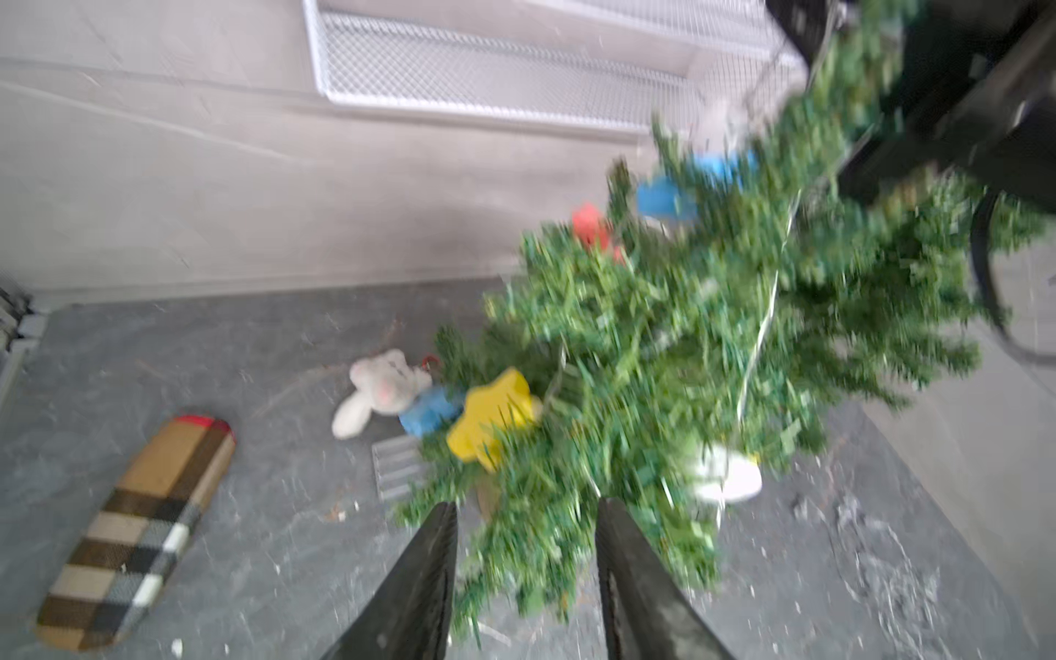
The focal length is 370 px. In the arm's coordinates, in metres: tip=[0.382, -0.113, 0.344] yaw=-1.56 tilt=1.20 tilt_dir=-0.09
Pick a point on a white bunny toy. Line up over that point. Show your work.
White bunny toy: at (379, 391)
Going straight down, the gripper lands at: (436, 619)
Error right in the picture: about -0.092 m
Error up in the picture: about 0.179 m
Picture right, in the arm's axes = (cos(yaw), sin(yaw)) = (cos(-1.56), sin(-1.56)) = (0.011, -1.000)
Picture up, in the arm's axes = (-sin(yaw), cos(yaw)) = (1.000, 0.011)
Move = error right * picture right + error up * picture up = -0.092 * (0.011, -1.000) + 0.179 * (1.000, 0.011) = (0.178, 0.094) m
Target = tip + move = (0.382, -0.113) + (0.178, 0.094) = (0.560, -0.019) m
Distance to move = sqrt(0.178^2 + 0.094^2) = 0.201 m
Lined up before the move (within 0.02 m)? 0.201 >= 0.02, so no
